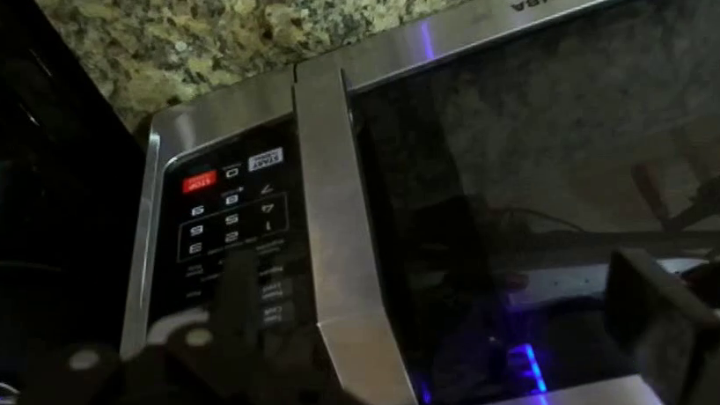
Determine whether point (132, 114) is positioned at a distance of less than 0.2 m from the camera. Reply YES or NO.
NO

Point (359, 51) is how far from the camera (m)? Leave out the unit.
0.383

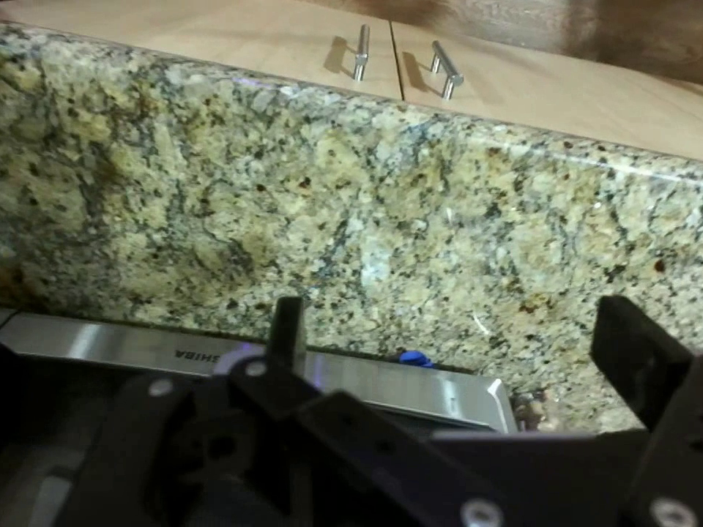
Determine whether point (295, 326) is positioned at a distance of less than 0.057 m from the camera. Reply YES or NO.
NO

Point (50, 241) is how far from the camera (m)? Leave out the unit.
0.403

